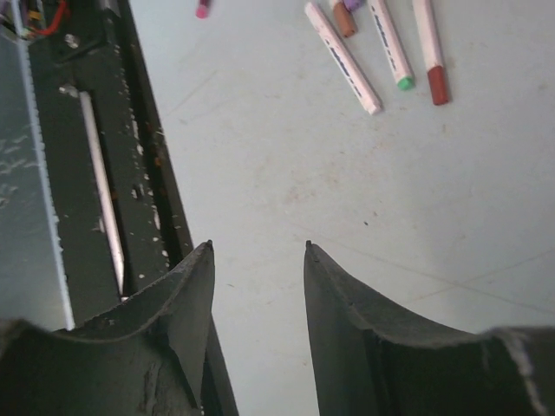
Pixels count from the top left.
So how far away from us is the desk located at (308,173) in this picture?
~0.337 meters
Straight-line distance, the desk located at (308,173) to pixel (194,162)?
~0.114 meters
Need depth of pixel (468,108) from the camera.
~0.311 meters
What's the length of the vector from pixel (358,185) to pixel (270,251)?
~0.097 meters
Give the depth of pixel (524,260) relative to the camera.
~0.289 meters
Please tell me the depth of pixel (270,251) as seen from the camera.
~0.337 meters
